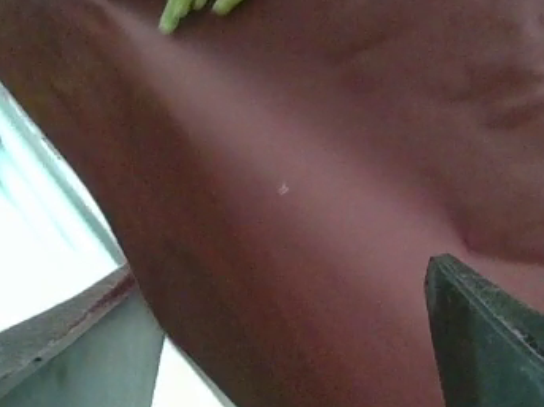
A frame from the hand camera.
### Estimate depth: the spot at pixel x=94, y=365. Reply in plain English.
10 centimeters, roughly.

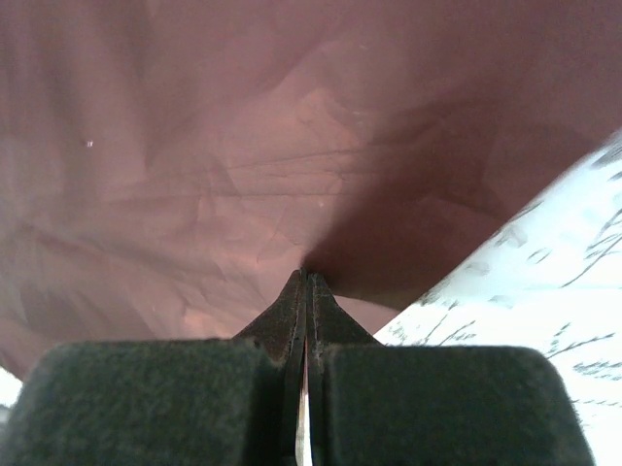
### Estimate depth: the spot at pixel x=557, y=263. Reply in plain English.
11 centimeters, roughly.

